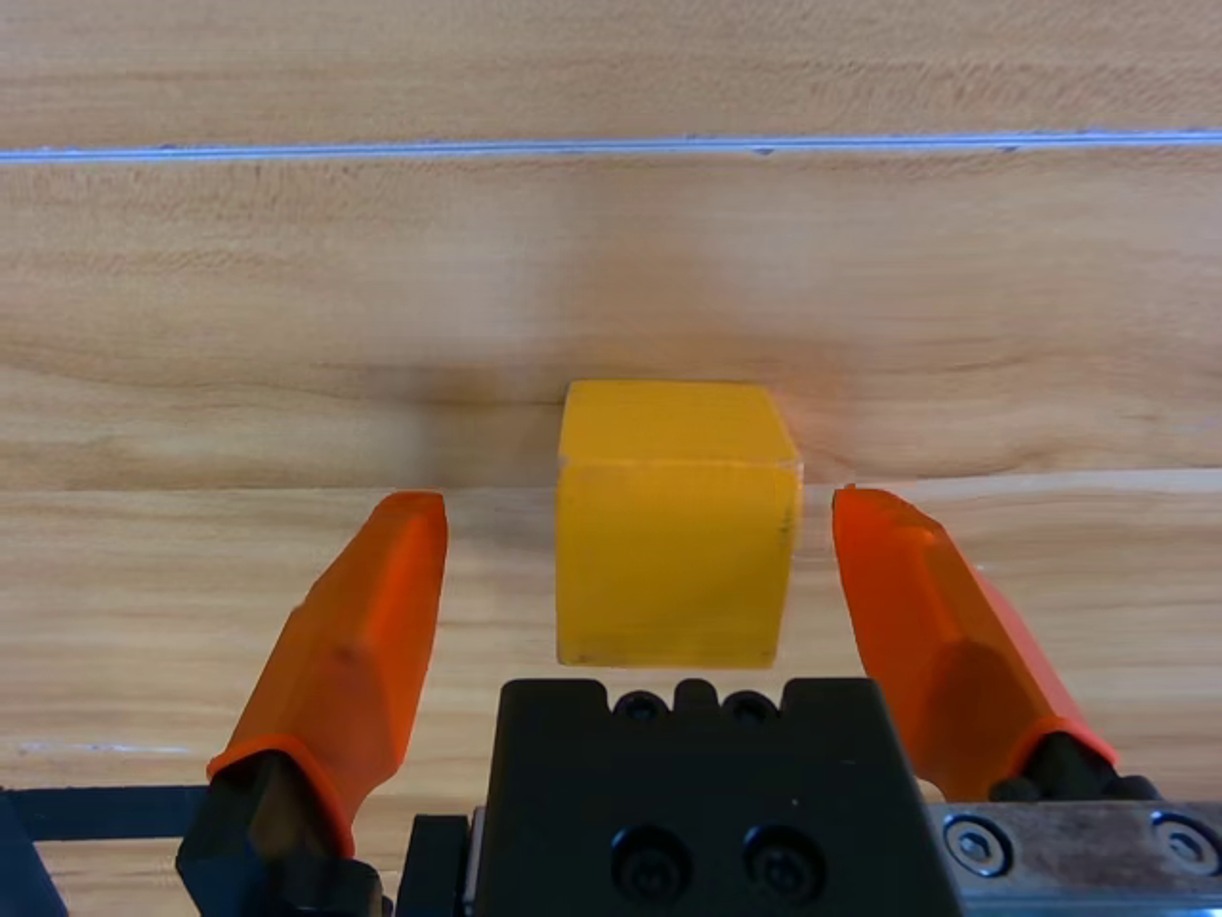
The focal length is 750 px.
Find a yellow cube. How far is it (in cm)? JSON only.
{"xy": [676, 520], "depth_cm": 11.6}
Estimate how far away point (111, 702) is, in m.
0.184
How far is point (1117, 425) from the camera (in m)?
0.153
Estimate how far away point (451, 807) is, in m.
0.201
